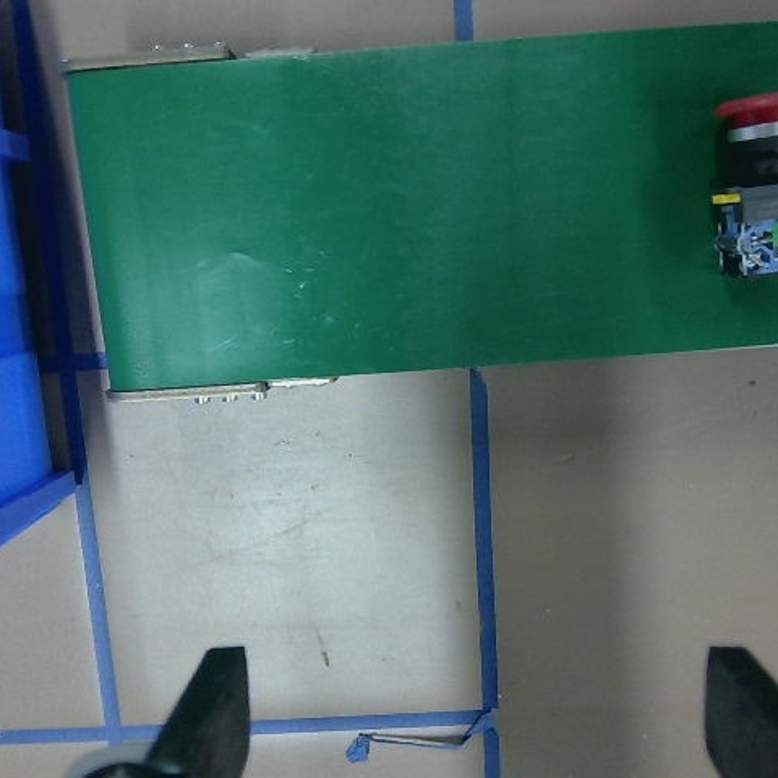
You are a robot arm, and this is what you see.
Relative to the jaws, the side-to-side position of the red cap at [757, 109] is 13.2 centimeters right.
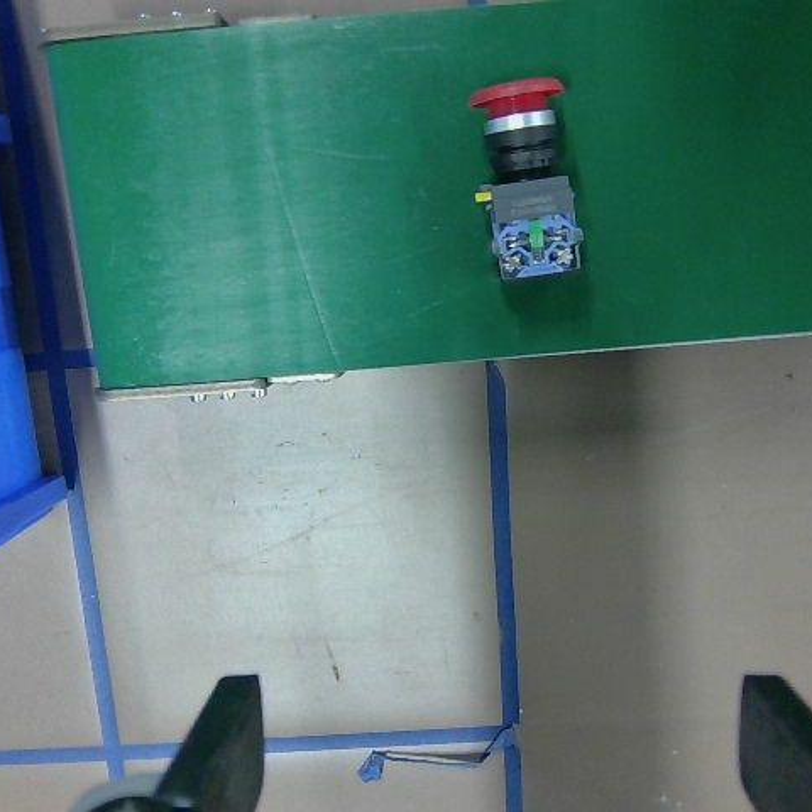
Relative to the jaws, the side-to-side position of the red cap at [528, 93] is 2.0 centimeters right.
